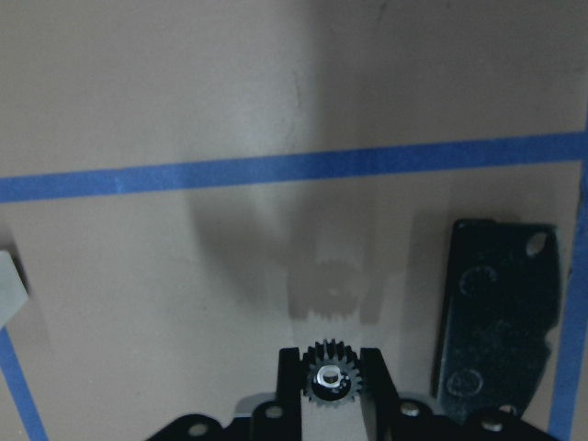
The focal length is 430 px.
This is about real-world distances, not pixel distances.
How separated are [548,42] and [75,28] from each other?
15.4 centimetres

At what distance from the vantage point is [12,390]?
196mm

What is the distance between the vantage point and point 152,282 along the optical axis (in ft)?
0.57

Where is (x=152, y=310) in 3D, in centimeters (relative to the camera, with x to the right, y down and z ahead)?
(-6.0, 3.7, 17.7)

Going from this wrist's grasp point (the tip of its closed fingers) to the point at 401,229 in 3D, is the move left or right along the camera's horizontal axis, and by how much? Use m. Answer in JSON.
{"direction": "right", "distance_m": 0.027}

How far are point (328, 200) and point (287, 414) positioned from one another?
2.96 inches

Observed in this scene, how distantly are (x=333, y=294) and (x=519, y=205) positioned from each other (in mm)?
76

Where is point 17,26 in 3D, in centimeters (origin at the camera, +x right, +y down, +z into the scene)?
(-9.4, -6.6, 14.2)

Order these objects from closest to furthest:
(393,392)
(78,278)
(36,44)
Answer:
(393,392) → (36,44) → (78,278)

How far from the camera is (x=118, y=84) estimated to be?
147 millimetres

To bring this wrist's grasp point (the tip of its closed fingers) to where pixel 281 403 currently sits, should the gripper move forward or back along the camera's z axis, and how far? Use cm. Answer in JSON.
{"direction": "back", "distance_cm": 4.4}

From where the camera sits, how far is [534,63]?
0.14 m

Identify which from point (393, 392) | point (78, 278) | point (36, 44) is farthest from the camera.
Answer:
point (78, 278)

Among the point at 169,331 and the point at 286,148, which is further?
the point at 169,331

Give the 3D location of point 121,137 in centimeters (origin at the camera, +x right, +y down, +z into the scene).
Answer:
(-6.3, -3.1, 15.3)

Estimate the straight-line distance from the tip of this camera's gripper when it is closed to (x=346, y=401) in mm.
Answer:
38

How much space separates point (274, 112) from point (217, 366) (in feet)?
0.36

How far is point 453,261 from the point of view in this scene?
0.502 feet

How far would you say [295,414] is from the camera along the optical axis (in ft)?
0.37

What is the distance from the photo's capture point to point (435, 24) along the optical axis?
0.14 m

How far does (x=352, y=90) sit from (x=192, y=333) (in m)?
0.12

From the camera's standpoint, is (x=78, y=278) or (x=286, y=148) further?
(x=78, y=278)

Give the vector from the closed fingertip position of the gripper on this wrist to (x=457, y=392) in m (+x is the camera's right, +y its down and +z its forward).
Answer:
(0.052, 0.011, 0.009)

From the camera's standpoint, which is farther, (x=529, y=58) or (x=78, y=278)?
(x=78, y=278)

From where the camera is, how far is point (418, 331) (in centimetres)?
17.3

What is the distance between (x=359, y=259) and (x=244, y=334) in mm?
58

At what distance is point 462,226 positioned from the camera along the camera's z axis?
0.15 metres
